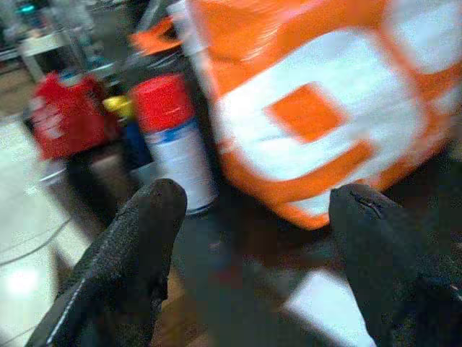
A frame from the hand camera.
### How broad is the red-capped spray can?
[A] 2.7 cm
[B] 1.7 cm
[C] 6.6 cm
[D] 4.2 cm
C

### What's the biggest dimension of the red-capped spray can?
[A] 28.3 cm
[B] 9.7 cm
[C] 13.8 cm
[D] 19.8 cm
D

